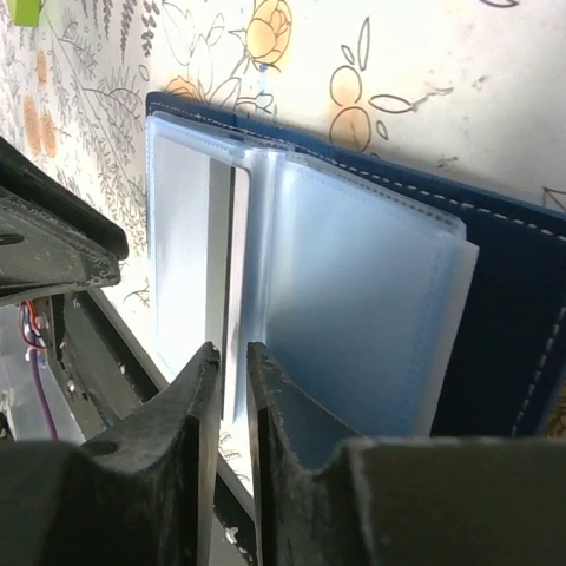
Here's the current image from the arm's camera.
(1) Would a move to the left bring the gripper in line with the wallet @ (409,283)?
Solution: No.
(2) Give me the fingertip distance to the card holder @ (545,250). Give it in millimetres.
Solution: 88 millimetres.
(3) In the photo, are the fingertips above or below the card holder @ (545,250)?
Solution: Below.
